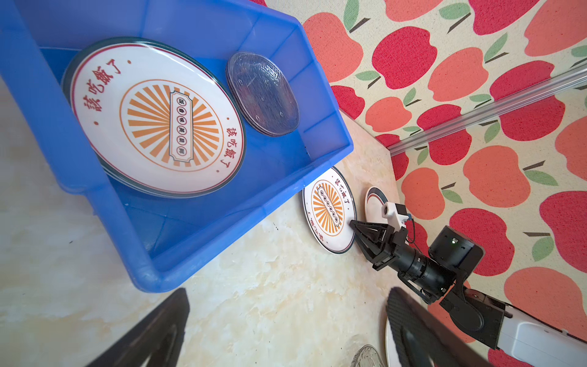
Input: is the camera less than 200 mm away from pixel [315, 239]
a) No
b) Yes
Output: a
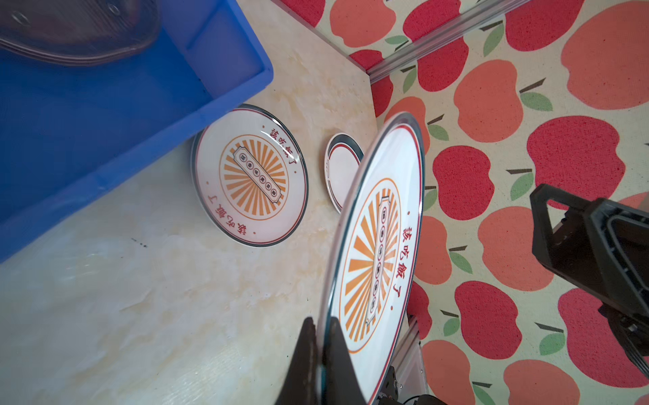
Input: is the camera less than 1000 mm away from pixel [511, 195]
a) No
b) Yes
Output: b
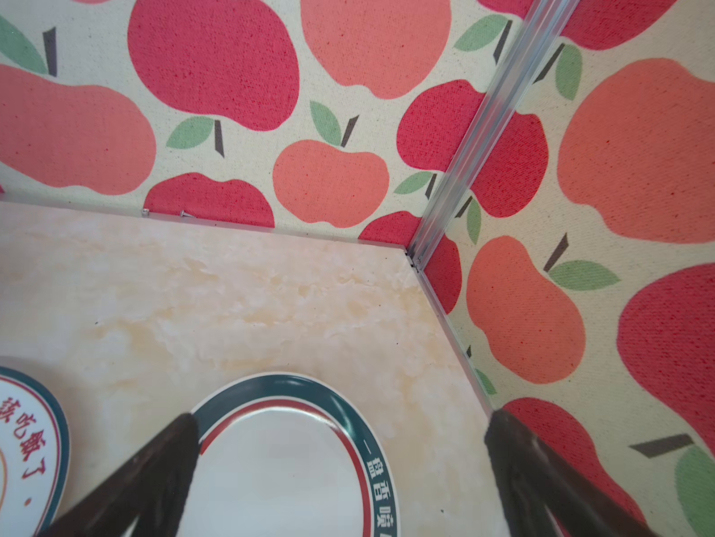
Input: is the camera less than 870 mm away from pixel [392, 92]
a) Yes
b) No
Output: a
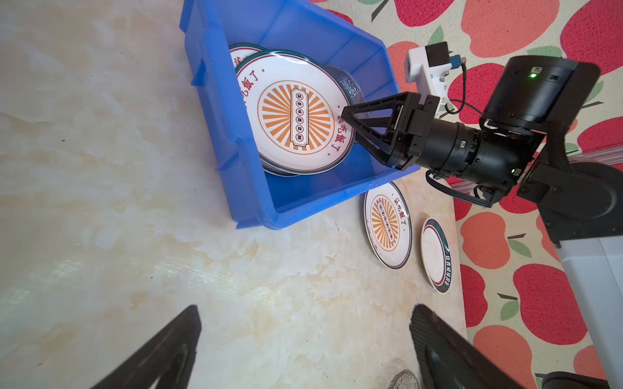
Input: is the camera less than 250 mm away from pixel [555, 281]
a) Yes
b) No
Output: b
